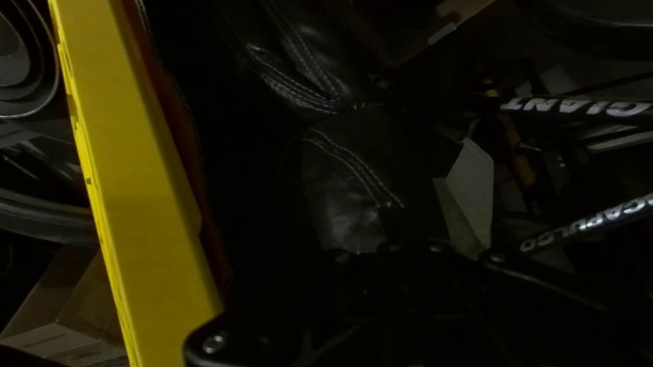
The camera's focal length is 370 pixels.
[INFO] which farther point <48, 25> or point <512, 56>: point <512, 56>
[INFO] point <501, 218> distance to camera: 0.65 meters
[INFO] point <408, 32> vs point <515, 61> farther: point <515, 61>
